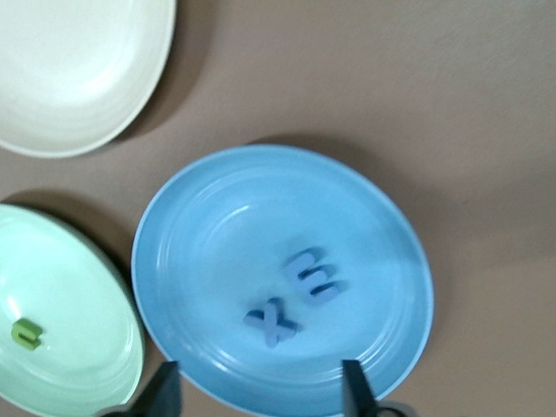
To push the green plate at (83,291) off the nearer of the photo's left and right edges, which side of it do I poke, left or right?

Right.

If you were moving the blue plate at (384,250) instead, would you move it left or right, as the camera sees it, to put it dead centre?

Left.

